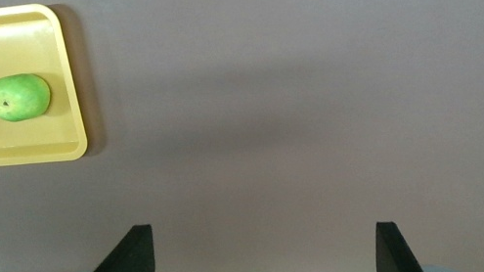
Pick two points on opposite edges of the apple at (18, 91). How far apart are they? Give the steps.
True size ≈ 7.4 cm
Edge pixels: (15, 74), (23, 120)
Size in pixels = √((23 − 15)² + (120 − 74)²) = 47 px
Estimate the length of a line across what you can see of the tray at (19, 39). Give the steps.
True size ≈ 26.4 cm
Edge pixels: (18, 6), (31, 162)
Size in pixels = √((31 − 18)² + (162 − 6)²) = 157 px
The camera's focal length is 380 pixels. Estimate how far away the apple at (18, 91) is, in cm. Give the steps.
Depth = focal length × true size ÷ size in pixels = 380 × 7.4 ÷ 47 = 59.8 cm
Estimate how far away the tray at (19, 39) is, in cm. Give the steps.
Depth = focal length × true size ÷ size in pixels = 380 × 26.4 ÷ 157 = 63.9 cm
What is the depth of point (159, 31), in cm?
60.9
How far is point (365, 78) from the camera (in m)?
0.598
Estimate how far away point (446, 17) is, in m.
0.567
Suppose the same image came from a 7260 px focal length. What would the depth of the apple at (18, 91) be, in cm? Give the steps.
Depth = focal length × true size ÷ size in pixels = 7260 × 7.4 ÷ 47 = 1143.1 cm
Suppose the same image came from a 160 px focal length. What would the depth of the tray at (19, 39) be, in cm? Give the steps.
Depth = focal length × true size ÷ size in pixels = 160 × 26.4 ÷ 157 = 26.9 cm
